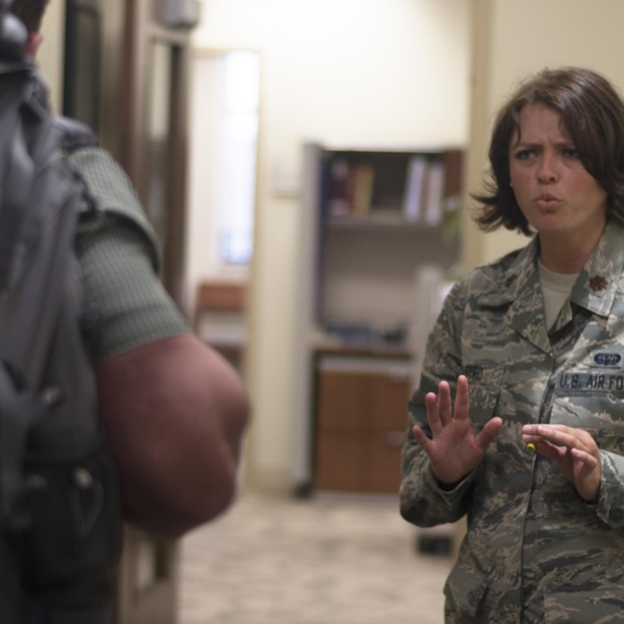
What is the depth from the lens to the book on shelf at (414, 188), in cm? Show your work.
Opposite edges: (417, 156), (412, 221)
Actual size parallel to the image plane ≈ 33.8 cm
Apparent size = √((417 - 412)² + (221 - 156)²) = 65 px
Focal length ≈ 1710 px
Depth = focal length × actual size / apparent size = 1710 × 33.8 / 65 = 889.2 cm
